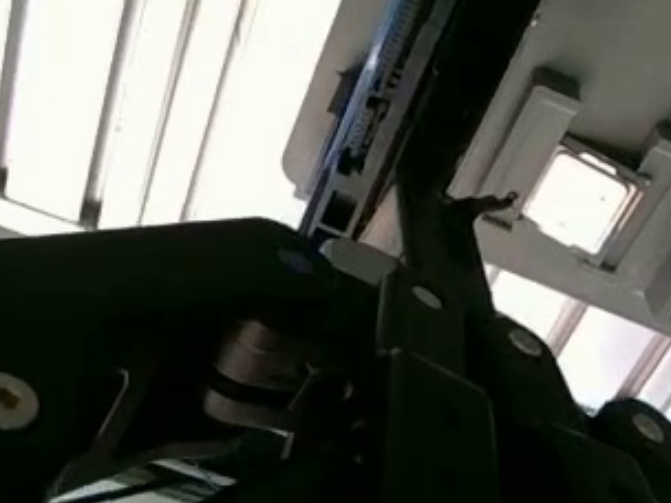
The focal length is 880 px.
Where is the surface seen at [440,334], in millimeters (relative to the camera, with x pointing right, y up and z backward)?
(14, -11, -114)

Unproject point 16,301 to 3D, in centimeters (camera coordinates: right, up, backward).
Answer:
(-3.2, -0.5, -8.8)

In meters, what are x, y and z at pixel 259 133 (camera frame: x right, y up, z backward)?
(-0.029, 0.044, -0.334)

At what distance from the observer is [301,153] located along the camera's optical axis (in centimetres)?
33.0

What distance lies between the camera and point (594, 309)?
34.9cm

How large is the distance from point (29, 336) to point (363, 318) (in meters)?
0.05

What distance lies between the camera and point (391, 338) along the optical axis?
0.11 metres

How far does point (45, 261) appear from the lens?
0.10 m

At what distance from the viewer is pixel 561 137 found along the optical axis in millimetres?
310

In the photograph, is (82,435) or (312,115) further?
(312,115)

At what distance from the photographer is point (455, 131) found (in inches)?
6.38

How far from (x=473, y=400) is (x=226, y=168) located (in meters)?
0.26

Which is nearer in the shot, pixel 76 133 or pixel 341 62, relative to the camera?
pixel 341 62

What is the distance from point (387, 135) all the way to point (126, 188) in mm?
210

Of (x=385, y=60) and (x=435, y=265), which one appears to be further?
(x=385, y=60)

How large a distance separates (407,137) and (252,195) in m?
0.19

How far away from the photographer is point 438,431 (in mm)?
89

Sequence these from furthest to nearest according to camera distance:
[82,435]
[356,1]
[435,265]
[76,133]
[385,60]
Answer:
[76,133] → [356,1] → [385,60] → [435,265] → [82,435]

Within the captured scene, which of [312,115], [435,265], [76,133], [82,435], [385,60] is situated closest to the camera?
[82,435]

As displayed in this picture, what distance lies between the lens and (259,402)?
0.364ft

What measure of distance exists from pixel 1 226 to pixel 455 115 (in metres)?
0.27

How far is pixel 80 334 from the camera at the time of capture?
0.287 feet
